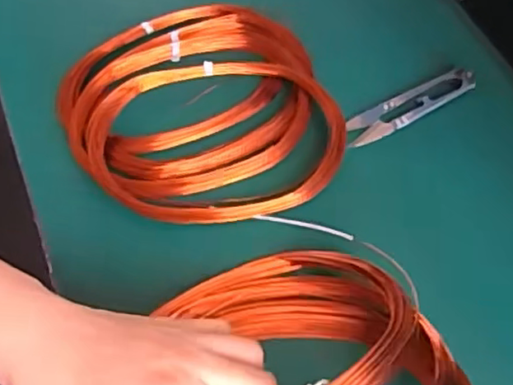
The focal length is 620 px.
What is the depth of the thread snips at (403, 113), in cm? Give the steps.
Opposite edges: (348, 145), (475, 81)
Real span: about 9.7 cm
Span in the image = sqrt((475 - 348)^2 + (145 - 81)^2) = 142 px
Distance = focal length * real span / span in the image = 620 * 9.7 / 142 = 42.4 cm
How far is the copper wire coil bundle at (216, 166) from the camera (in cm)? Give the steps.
Opposite edges: (55, 109), (341, 111)
Real span: about 19.2 cm
Span in the image = sqrt((341 - 55)^2 + (111 - 109)^2) = 286 px
Distance = focal length * real span / span in the image = 620 * 19.2 / 286 = 41.6 cm
